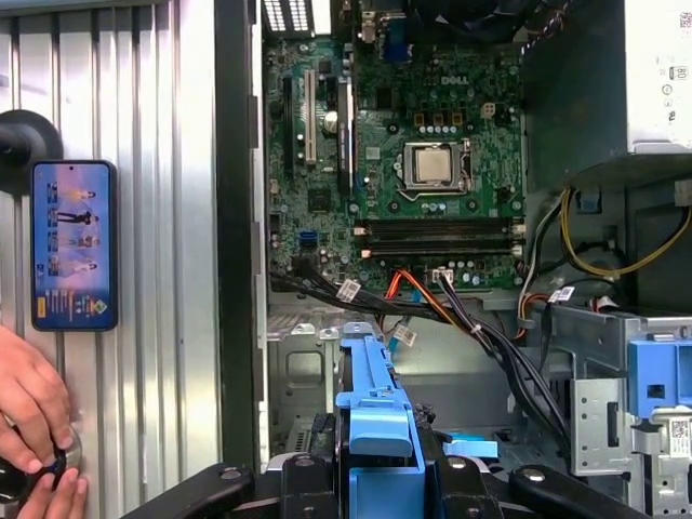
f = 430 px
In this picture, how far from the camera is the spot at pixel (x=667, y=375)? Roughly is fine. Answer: 26 cm.
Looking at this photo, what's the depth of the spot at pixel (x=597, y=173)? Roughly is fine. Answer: 33 cm.
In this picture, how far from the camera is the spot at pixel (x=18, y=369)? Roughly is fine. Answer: 39 cm.
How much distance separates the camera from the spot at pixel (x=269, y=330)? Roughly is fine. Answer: 30 cm.
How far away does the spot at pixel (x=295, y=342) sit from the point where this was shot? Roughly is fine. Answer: 42 cm.
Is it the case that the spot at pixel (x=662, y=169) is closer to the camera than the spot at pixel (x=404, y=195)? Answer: Yes.
